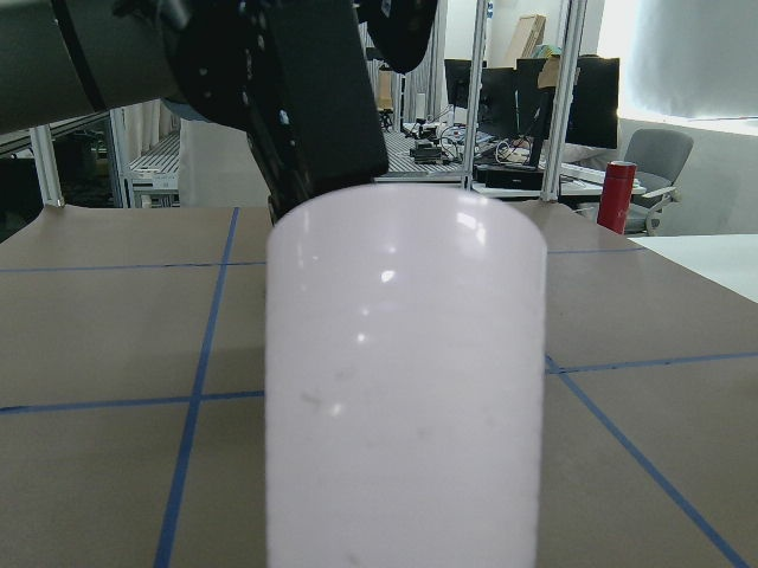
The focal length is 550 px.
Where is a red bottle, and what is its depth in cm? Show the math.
Location: (612, 195)
Edges: (602, 194), (630, 199)
Span in the image = sqrt((630 - 602)^2 + (199 - 194)^2) = 28 px
Actual span: about 6.3 cm
Distance = focal length * actual span / span in the image = 550 * 6.3 / 28 = 123.8 cm
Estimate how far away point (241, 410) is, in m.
0.537
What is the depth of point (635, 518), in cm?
42.0
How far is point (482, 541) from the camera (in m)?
0.131
